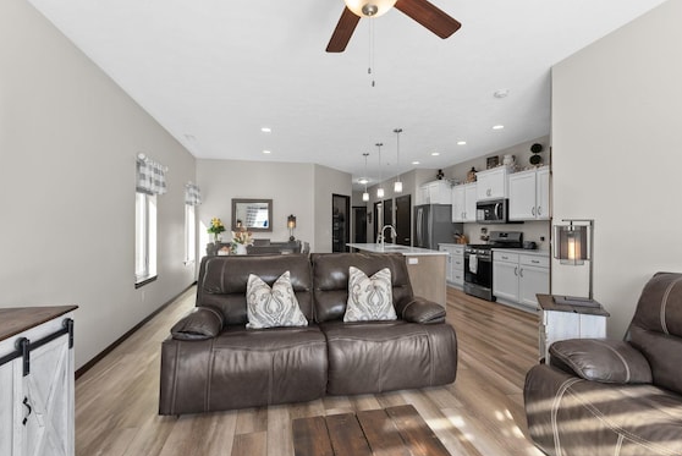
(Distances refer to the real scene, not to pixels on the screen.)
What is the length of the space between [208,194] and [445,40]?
5.79 meters

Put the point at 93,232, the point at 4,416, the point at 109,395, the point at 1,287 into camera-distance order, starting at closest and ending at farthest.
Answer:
the point at 4,416
the point at 1,287
the point at 109,395
the point at 93,232

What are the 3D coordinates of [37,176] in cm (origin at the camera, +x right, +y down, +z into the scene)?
(-207, -35, 214)

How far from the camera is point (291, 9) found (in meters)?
2.11

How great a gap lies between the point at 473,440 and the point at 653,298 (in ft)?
4.42

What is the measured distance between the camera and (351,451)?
3.93 ft

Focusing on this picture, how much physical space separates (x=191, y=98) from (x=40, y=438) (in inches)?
128

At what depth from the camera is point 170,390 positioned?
2037mm

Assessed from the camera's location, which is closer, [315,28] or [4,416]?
[4,416]

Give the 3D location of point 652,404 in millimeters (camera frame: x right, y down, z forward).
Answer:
(1431, 809, 1497)

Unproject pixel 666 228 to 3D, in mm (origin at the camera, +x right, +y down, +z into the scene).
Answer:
(2205, -2, 2178)

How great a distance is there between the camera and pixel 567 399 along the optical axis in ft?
5.38

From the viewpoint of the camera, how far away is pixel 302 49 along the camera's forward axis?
2.58 metres

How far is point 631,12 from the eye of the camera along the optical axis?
221cm

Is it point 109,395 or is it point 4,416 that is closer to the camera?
point 4,416

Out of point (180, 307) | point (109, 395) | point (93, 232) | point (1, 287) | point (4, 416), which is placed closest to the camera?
point (4, 416)

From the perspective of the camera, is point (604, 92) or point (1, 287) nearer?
point (1, 287)

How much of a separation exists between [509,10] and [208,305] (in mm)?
3085

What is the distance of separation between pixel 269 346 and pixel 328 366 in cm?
44

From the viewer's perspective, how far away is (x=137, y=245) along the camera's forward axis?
401 cm

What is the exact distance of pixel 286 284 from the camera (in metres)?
2.59

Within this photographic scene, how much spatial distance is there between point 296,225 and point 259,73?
178 inches

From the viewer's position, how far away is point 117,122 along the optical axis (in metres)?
3.26
